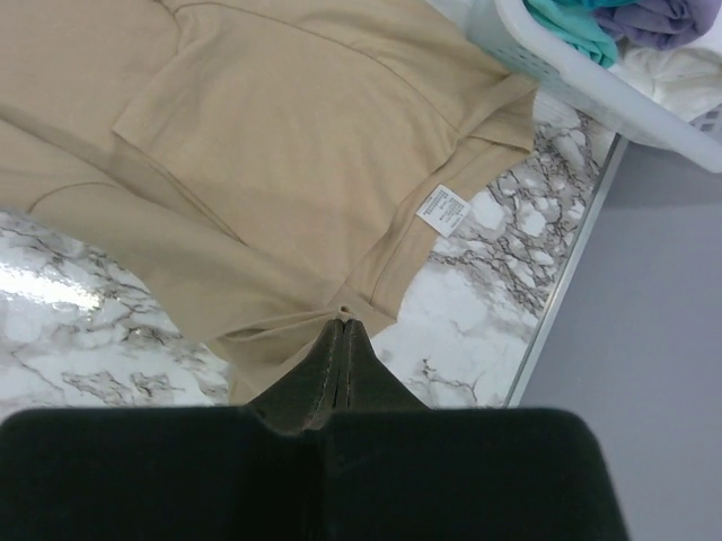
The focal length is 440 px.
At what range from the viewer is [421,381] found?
362 mm

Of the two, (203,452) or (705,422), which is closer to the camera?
(203,452)

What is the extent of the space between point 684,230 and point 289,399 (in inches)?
15.51

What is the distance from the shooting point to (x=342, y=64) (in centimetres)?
30.0

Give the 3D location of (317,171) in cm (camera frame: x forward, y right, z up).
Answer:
(30.7, -3.2, 7.0)

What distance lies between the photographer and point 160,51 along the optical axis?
0.27 metres

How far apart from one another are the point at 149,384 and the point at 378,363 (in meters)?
0.26

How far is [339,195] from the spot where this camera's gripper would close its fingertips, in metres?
0.18

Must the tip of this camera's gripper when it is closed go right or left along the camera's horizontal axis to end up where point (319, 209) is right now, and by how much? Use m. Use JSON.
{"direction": "left", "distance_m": 0.025}

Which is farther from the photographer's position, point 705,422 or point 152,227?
point 705,422

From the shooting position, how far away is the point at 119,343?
29.5 cm

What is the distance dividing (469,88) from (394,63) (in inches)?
2.31

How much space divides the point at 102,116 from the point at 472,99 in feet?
0.81

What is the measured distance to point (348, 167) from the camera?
0.31 meters

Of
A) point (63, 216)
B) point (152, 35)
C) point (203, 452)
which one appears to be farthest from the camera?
point (152, 35)

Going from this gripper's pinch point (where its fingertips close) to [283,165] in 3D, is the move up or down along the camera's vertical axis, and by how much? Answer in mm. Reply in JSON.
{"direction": "up", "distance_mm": 93}

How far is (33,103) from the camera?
0.26 metres

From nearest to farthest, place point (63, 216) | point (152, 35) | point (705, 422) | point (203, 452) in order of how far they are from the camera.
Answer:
1. point (203, 452)
2. point (63, 216)
3. point (152, 35)
4. point (705, 422)

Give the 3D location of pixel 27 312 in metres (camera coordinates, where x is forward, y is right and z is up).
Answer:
(0.278, -0.214, -0.025)

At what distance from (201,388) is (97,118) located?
0.620 feet

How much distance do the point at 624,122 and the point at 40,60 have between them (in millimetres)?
397

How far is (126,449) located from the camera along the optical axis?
33 millimetres

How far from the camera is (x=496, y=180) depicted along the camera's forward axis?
1.160 feet

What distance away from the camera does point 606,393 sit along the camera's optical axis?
0.37 m

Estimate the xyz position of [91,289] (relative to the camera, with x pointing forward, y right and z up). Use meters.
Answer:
(0.286, -0.177, -0.011)

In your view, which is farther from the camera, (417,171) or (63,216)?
(417,171)

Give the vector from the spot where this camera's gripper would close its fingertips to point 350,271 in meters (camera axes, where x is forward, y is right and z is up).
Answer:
(0.173, -0.004, 0.021)
